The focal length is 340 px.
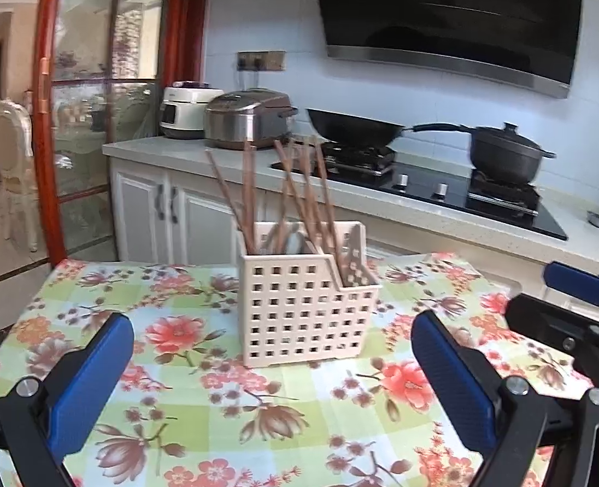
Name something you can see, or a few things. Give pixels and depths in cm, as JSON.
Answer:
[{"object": "wok", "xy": [353, 127], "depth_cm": 88.5}, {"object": "black pot", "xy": [506, 152], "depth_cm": 72.5}, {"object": "floral tablecloth", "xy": [219, 436], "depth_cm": 27.7}, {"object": "counter", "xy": [383, 195], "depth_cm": 74.7}, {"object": "cream perforated utensil caddy", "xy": [304, 302], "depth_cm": 34.2}]

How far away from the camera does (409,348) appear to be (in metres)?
0.421

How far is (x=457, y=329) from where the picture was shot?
0.463 m

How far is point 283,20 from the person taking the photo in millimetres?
1247

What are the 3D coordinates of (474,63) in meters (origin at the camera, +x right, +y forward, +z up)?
(0.594, 0.893, 0.580)

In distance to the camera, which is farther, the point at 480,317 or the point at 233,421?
the point at 480,317

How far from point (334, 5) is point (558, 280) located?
113.7cm

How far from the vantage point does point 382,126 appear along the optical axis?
86.7 cm

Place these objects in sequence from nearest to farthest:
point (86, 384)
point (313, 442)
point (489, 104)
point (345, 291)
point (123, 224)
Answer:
point (86, 384)
point (313, 442)
point (345, 291)
point (489, 104)
point (123, 224)

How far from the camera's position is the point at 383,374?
1.235ft

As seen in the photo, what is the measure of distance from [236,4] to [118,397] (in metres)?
1.667

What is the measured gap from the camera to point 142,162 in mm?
1077

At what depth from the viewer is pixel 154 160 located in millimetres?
1035

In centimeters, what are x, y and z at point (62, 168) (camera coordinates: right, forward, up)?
(-99.7, 114.4, 30.5)

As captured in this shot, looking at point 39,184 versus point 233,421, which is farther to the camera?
point 39,184

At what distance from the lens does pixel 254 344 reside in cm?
35.3

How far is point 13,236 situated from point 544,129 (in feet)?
10.850

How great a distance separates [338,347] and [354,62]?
116.7 centimetres
